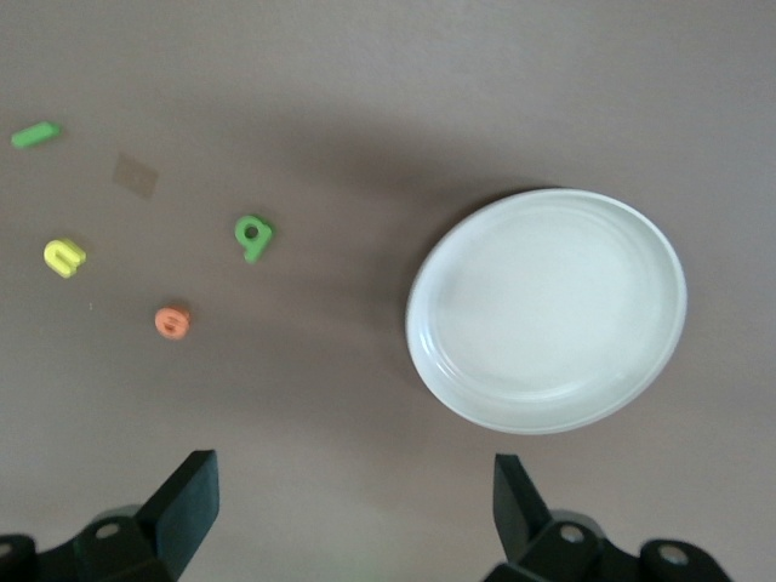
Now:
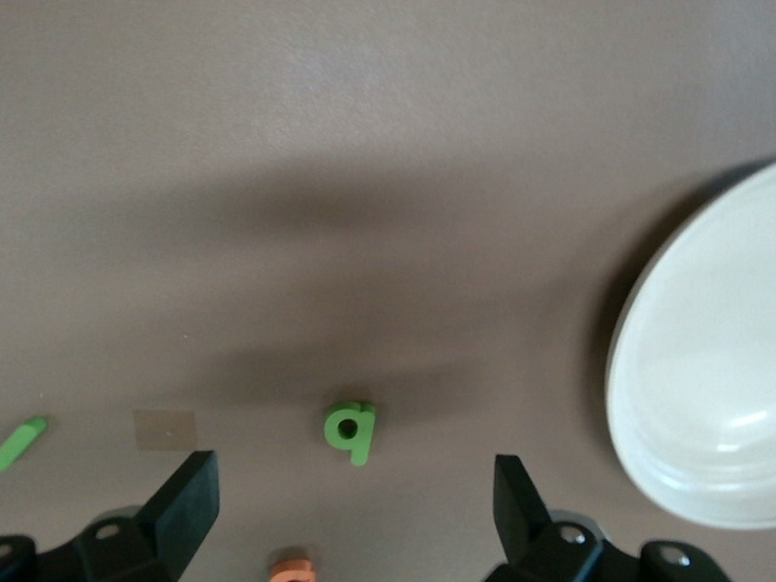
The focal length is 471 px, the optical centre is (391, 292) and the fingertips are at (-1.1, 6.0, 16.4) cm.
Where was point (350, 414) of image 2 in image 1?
[257, 224]
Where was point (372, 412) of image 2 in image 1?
[271, 232]
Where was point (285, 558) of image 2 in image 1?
[174, 304]
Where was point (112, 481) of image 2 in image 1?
[85, 193]
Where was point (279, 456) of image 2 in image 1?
[200, 230]
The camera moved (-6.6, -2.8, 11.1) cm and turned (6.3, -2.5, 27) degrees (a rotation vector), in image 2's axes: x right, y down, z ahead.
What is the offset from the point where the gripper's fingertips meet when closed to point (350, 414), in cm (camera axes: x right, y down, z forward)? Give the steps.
In image 1: (257, 224)
Lens distortion: small
With the camera's turn undone = (257, 224) rotated by (-6.3, 2.5, -27) degrees = (274, 337)
Disparity in y = 337 - 414 = -77 px
Pixels from centre = 337 - 292 = 45 px
Depth = (focal length * move down - pixels from centre * move ahead) / disparity = (471 * (-2.8) - 45 * 11.1) / (-77) = (-1318.8 - 499.5) / (-77) = -1818.3 / (-77) = 23.6 cm
Right of the camera = (x - centre x) * depth / focal length = (350 - 391) * 23.6 / 471 = -2.1 cm
Down from the camera = (y - centre y) * depth / focal length = (414 - 292) * 23.6 / 471 = 6.1 cm
Offset = (right, down, depth) - fingertips = (-2.1, 6.1, 23.6) - (-1.1, 6.0, 16.4) = (-1.0, 0.1, 7.2) cm
If I closed now, would that point be between the fingertips? no
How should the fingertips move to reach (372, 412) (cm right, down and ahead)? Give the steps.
In image 1: (271, 232)
Lens distortion: small
With the camera's turn undone = (271, 232) rotated by (-6.3, 2.5, -27) degrees = (290, 338)
Disparity in x = 290 - 372 = -82 px
Pixels from centre = 290 - 391 = -101 px
Depth = (focal length * move right - pixels from centre * move ahead) / disparity = (471 * (-6.6) - (-101) * 11.1) / (-82) = (-3108.6 - (-1121.1)) / (-82) = -1987.5 / (-82) = 24.2 cm
Right of the camera = (x - centre x) * depth / focal length = (372 - 391) * 24.2 / 471 = -1.0 cm
Down from the camera = (y - centre y) * depth / focal length = (412 - 292) * 24.2 / 471 = 6.2 cm
Offset = (right, down, depth) - fingertips = (-1.0, 6.2, 24.2) - (-1.1, 6.0, 16.4) = (0.1, 0.2, 7.8) cm
If I closed now, would that point be between the fingertips? no
